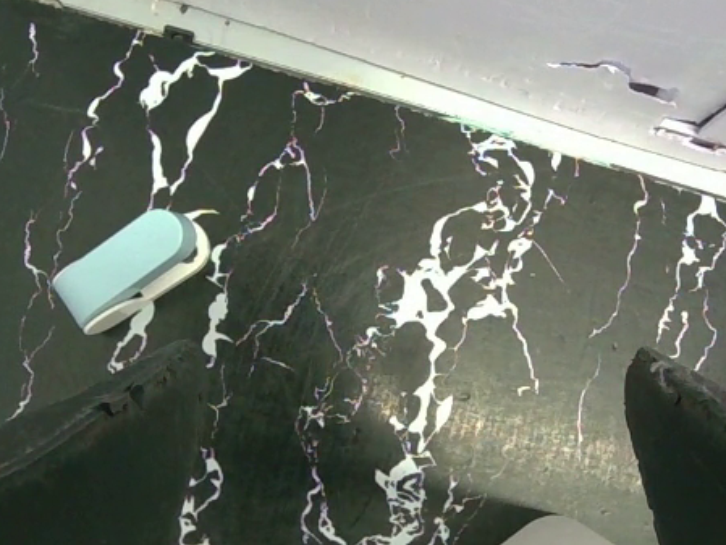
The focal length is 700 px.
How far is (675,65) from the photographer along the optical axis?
11.75 inches

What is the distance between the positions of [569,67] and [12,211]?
26.7cm

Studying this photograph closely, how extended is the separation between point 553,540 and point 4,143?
0.317 metres

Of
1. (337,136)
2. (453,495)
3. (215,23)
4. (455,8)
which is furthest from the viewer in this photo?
(215,23)

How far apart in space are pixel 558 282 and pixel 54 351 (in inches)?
9.38

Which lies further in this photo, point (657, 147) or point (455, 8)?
point (657, 147)

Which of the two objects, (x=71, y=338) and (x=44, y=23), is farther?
(x=44, y=23)

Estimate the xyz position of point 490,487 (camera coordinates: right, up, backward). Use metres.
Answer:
(0.061, -0.101, -0.325)

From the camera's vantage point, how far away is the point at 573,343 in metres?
0.336

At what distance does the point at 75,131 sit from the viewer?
0.342 m

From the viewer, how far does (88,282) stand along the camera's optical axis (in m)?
0.302

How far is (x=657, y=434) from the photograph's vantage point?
0.416ft

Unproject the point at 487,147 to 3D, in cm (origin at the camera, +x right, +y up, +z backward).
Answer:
(6.3, 6.3, -34.8)

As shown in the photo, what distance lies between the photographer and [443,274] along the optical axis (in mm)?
339

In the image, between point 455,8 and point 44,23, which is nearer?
point 455,8

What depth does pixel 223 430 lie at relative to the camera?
325mm

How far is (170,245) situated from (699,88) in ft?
0.809

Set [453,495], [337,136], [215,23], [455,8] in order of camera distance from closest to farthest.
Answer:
[455,8], [453,495], [337,136], [215,23]

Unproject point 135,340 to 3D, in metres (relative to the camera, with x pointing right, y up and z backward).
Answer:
(-0.103, -0.031, -0.330)

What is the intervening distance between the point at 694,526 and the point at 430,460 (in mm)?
222

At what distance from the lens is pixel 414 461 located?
1.069 feet

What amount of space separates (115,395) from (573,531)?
27.4cm

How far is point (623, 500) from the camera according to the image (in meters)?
0.326
